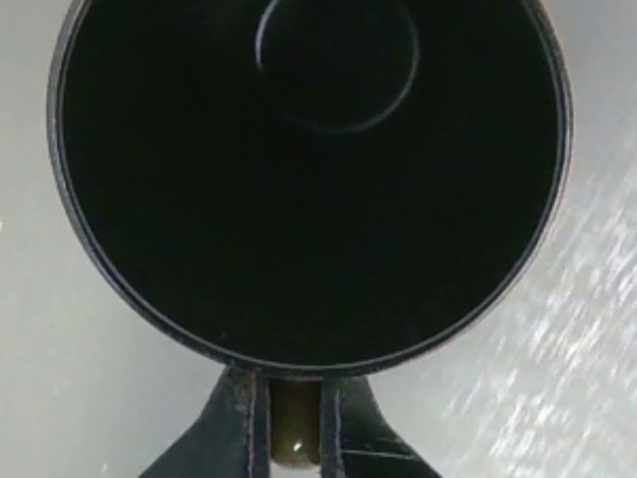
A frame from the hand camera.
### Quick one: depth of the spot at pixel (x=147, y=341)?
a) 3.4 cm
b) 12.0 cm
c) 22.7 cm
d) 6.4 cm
c

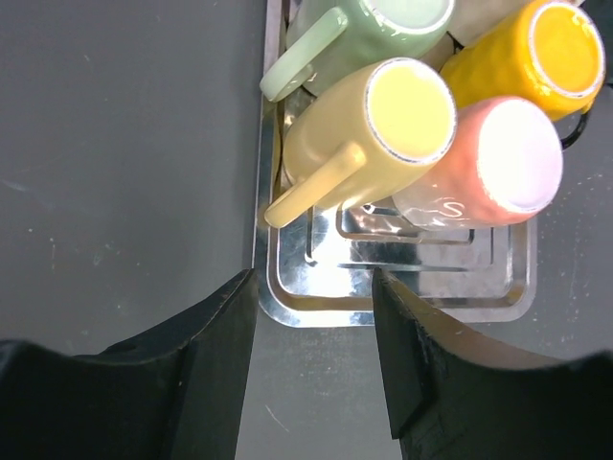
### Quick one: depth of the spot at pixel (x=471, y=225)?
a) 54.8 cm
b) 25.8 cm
b

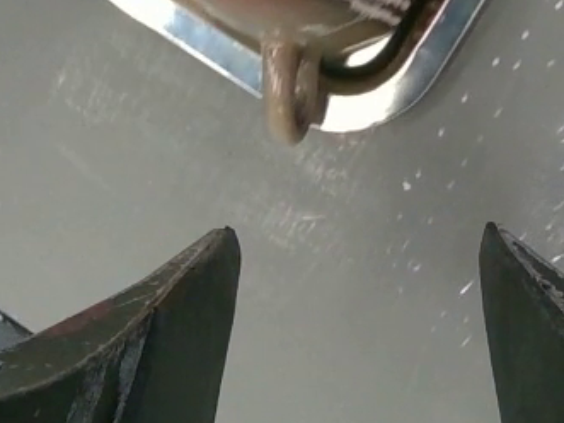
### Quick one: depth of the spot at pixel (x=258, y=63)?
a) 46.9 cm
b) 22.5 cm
b

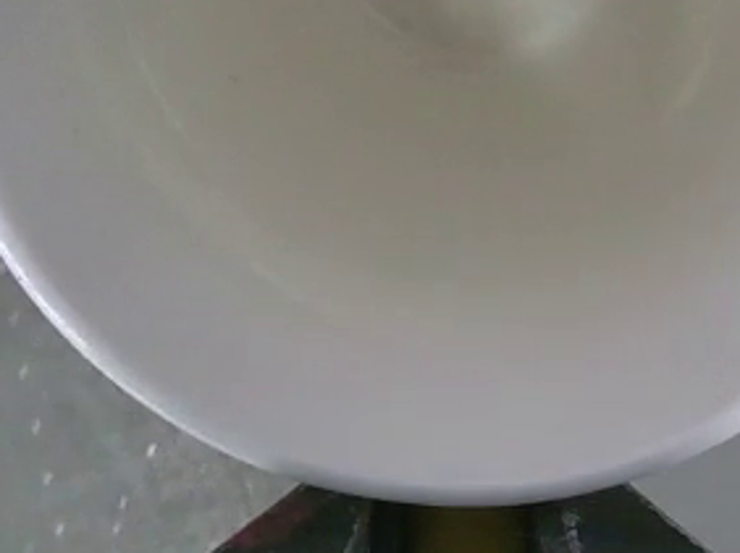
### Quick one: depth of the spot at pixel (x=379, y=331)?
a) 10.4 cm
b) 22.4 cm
a

